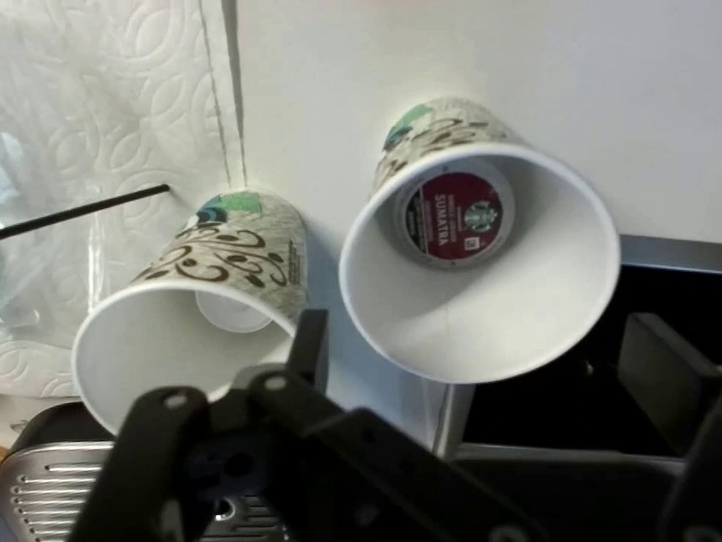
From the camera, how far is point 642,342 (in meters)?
0.15

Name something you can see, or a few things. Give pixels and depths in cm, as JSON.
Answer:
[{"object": "dark red lid", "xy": [457, 214], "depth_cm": 23.1}, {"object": "white patterned paper cup", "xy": [532, 301], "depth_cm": 21.4}]

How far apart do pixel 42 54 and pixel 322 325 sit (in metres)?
0.20

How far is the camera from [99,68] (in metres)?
0.25

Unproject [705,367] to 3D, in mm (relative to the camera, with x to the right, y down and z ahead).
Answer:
(79, 22, 125)

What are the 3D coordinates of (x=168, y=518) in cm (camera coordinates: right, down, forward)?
(-2.8, 3.6, 8.1)

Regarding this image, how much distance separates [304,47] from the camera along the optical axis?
24.8 centimetres

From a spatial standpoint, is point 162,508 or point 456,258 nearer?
point 162,508

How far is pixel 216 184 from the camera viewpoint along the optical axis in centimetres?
28.2

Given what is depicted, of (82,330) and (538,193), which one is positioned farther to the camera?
(538,193)

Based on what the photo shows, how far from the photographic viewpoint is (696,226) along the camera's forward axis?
293mm

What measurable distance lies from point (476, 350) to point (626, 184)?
138mm

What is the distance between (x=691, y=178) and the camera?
27.8cm

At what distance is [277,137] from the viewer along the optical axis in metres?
0.27

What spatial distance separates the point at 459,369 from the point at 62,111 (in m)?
0.22

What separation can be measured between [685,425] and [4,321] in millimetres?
343

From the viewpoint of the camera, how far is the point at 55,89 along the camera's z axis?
0.26m

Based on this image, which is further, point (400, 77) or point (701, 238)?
point (701, 238)
